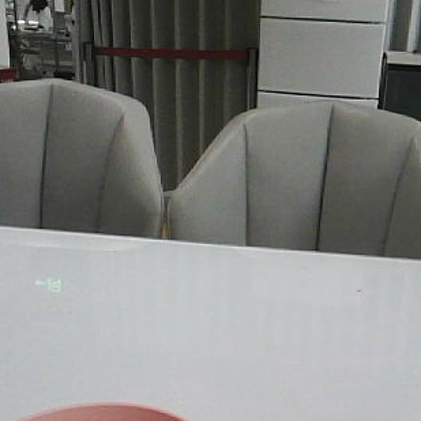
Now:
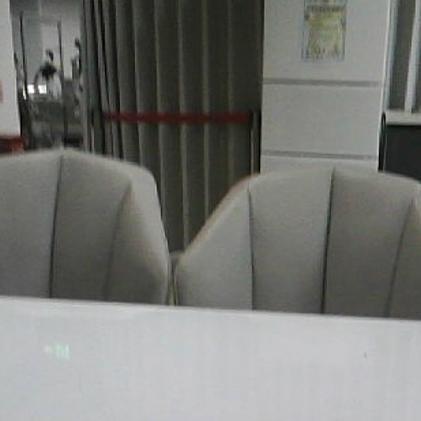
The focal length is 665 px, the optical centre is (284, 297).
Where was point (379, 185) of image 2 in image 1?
[379, 124]
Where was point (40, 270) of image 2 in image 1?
[30, 199]
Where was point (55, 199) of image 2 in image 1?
[45, 128]
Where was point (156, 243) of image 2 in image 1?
[148, 175]
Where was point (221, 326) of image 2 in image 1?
[214, 259]
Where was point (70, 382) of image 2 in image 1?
[60, 309]
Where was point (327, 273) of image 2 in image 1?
[323, 211]
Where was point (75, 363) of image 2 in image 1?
[66, 291]
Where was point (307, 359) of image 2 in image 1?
[300, 293]
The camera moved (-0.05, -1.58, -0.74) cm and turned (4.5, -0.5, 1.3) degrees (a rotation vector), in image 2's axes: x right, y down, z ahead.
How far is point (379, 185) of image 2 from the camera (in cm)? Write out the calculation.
In image 1: (379, 124)
Lens distortion: small
With the camera's turn undone = (379, 124) rotated by (-4.5, 0.5, -1.3) degrees = (380, 176)
Parallax in y = 176 − 185 = -9 px, too small to triangulate
Estimated depth ≈ 112.3 cm
